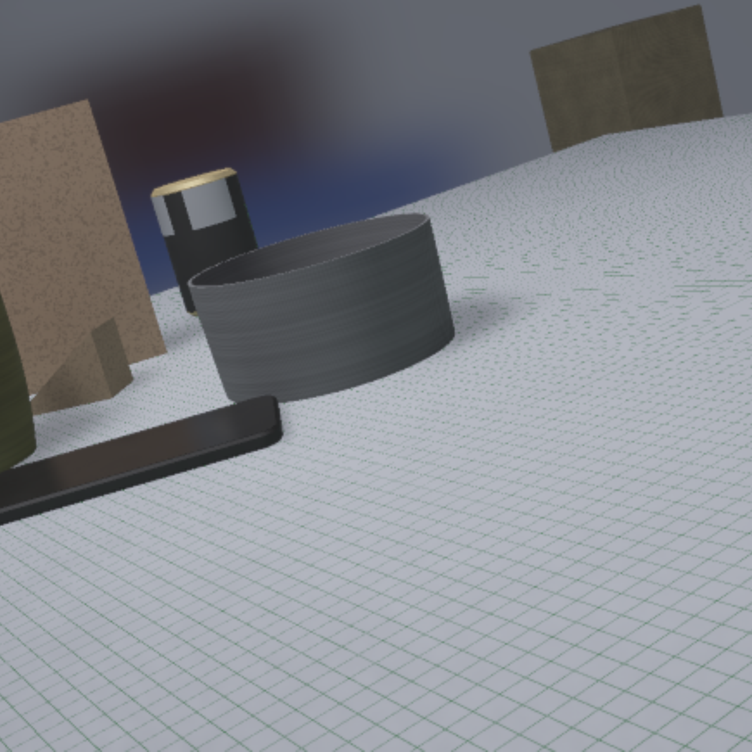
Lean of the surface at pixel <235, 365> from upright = 3°
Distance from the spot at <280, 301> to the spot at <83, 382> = 21 cm
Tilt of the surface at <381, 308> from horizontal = 88°
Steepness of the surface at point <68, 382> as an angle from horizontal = 90°
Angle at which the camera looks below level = 14°
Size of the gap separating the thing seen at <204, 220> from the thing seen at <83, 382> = 18 cm
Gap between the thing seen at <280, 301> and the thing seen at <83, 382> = 10 cm
